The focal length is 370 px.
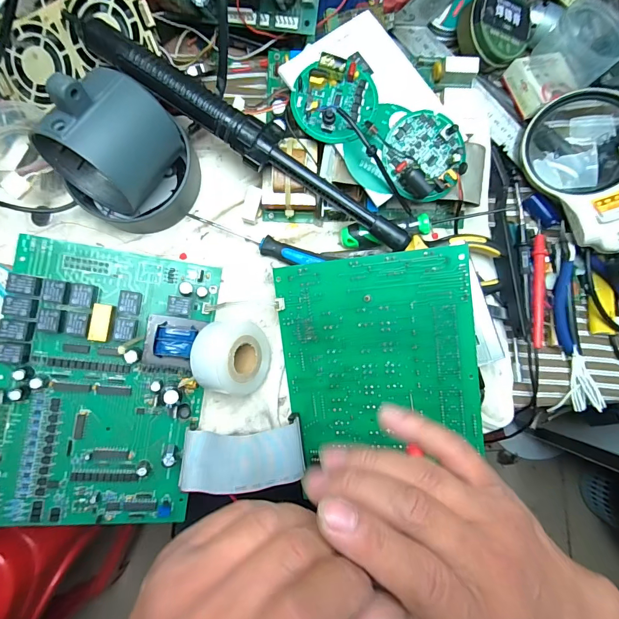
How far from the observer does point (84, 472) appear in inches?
12.05

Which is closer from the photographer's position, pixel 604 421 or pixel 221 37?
pixel 221 37

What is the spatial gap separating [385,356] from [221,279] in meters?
0.17

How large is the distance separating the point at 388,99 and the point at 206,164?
0.17 meters

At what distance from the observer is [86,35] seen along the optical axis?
281 mm

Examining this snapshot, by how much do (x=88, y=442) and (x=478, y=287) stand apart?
0.34 metres

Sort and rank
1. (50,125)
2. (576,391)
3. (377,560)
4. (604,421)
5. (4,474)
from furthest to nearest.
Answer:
1. (604,421)
2. (576,391)
3. (4,474)
4. (50,125)
5. (377,560)

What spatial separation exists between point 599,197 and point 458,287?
165 mm

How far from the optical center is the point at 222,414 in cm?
33.6

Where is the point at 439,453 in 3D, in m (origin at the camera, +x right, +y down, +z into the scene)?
(0.068, 0.075, 0.195)

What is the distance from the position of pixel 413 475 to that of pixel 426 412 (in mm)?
139

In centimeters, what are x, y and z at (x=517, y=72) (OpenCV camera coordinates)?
(19.9, -22.8, 35.6)

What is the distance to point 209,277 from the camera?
0.34 meters

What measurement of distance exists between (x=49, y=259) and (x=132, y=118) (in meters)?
0.13

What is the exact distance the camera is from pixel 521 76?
353 mm

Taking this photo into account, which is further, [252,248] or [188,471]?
[252,248]

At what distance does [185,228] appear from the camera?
1.132 ft

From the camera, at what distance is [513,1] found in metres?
0.34

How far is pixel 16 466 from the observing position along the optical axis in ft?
0.96

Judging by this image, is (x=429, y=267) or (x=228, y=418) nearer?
(x=429, y=267)

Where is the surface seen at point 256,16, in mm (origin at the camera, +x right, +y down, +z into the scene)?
(-46, -253, 320)

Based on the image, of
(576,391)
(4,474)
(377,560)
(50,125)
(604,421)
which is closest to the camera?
(377,560)

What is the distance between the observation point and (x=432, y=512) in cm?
16.2
